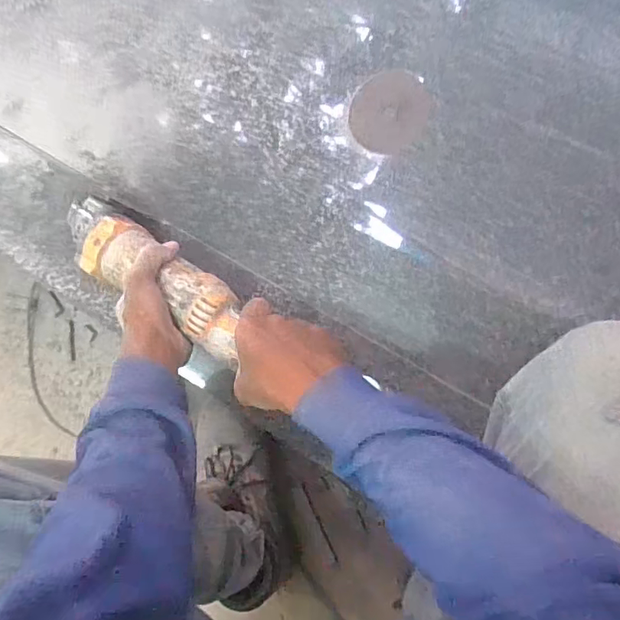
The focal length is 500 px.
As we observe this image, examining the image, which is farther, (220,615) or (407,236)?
(220,615)

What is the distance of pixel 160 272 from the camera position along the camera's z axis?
0.494m

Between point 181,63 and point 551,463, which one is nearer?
point 551,463

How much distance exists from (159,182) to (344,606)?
1.998 ft

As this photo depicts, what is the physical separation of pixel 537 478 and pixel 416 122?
0.356m

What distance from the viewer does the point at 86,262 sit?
1.740 ft

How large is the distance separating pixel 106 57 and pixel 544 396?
0.598 m

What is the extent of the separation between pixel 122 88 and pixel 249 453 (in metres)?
0.482

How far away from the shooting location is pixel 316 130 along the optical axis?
0.541 m

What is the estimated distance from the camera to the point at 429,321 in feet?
1.698

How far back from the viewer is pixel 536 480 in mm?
347

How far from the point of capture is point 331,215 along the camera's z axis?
1.771ft

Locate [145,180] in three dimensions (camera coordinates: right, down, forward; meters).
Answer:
(-0.194, -0.153, 0.596)

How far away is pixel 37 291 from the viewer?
80.6 cm

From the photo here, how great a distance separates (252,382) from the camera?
39.9cm

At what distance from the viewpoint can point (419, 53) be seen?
0.510 meters

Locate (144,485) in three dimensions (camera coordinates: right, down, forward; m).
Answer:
(-0.111, 0.118, 0.338)

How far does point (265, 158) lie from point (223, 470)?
40.3 cm

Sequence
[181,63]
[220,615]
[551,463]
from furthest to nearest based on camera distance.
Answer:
[220,615] > [181,63] > [551,463]

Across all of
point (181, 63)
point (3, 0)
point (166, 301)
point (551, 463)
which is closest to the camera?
point (551, 463)

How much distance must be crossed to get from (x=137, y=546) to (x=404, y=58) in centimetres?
49.3

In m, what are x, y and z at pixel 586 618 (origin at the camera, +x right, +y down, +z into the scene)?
(0.129, 0.144, 0.235)

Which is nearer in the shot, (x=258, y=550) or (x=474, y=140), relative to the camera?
(x=474, y=140)
